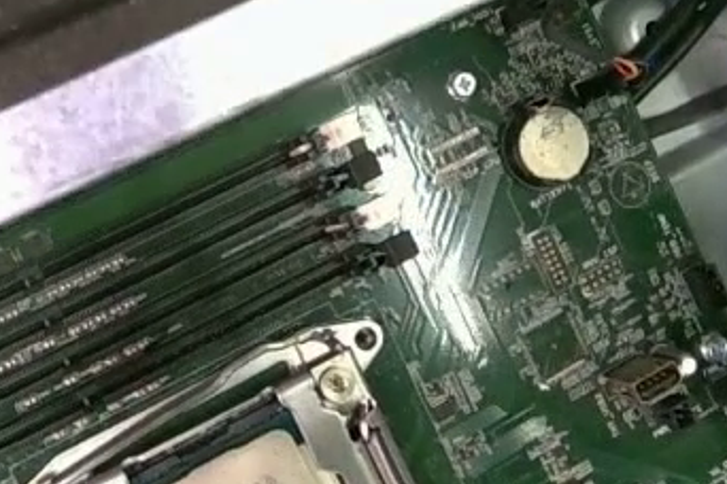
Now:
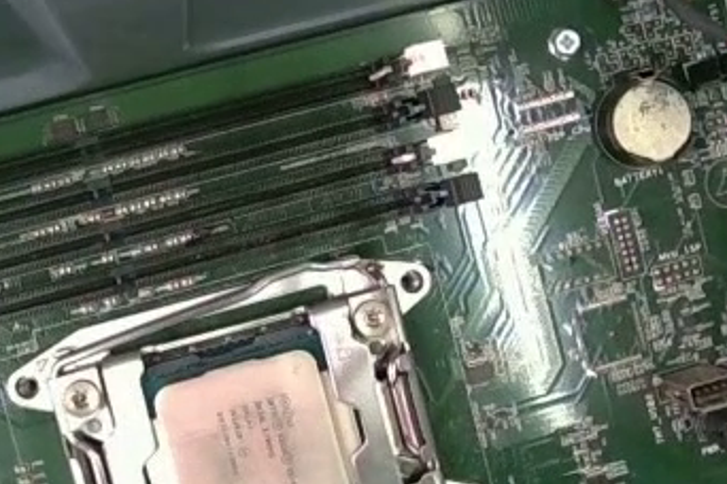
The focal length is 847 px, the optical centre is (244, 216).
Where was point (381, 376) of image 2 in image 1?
[356, 436]
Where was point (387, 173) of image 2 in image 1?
[324, 242]
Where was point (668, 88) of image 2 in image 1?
[562, 110]
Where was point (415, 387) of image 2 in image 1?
[388, 438]
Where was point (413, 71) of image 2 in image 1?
[331, 145]
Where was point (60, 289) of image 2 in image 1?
[29, 423]
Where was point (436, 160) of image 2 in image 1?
[369, 225]
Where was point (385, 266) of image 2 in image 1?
[338, 330]
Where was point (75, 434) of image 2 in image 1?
out of view
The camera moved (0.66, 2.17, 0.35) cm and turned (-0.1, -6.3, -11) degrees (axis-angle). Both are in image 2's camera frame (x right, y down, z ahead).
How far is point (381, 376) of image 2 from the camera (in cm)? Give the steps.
Same point in image 1: (356, 436)
Lens distortion: small
With the camera's turn undone = (356, 436) rotated by (0.1, 6.3, 11) degrees = (407, 465)
Shift in y = 465 - 376 = 89 px
Pixels from centre = 465 - 216 = 249 px
Depth = (focal length * move down - pixels from centre * move ahead) / shift = (847 * 2.17 - 249 * 0.35) / 89 = (1837.99 - 87.15) / 89 = 1750.84 / 89 = 19.7 cm
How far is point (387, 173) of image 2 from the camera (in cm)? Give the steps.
Same point in image 1: (324, 242)
Lens distortion: small
With the camera's turn undone = (324, 242) rotated by (0.1, 6.3, 11) degrees = (412, 265)
Shift in y = 265 - 173 = 92 px
Pixels from centre = 265 - 216 = 49 px
Depth = (focal length * move down - pixels from centre * move ahead) / shift = (847 * 2.17 - 49 * 0.35) / 92 = (1837.99 - 17.15) / 92 = 1820.84 / 92 = 19.8 cm
